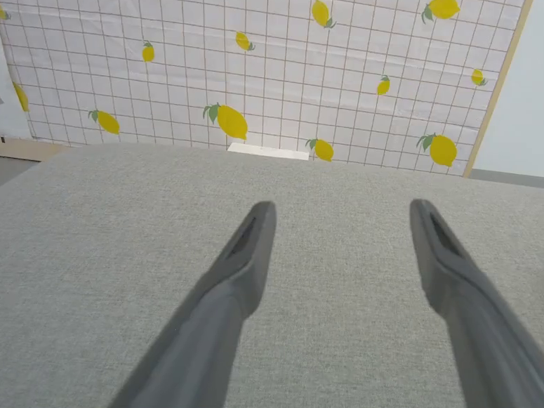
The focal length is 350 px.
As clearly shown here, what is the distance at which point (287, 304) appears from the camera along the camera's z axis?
248mm

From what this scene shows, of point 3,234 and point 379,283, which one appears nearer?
point 379,283

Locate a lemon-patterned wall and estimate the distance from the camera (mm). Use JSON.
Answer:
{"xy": [266, 52], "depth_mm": 844}

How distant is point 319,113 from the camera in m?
0.908

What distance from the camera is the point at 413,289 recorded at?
0.256m

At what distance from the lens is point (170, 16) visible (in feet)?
2.738

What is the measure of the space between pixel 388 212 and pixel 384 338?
0.153 meters

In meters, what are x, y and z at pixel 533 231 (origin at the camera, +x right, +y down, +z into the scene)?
(0.274, 0.030, 0.323)

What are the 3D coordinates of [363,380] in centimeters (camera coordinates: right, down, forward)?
(5.5, 10.6, 20.3)

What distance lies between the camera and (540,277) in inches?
10.49

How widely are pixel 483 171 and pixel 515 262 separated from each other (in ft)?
3.088

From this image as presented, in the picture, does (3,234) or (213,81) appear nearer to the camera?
(3,234)

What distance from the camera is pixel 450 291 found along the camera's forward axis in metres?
0.081

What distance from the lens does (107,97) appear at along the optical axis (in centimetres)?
98.1

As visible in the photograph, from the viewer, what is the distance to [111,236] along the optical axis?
0.313 meters

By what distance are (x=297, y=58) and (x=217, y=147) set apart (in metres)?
0.337

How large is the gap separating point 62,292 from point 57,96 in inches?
36.51

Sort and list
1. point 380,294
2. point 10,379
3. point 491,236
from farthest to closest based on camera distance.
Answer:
point 491,236, point 380,294, point 10,379
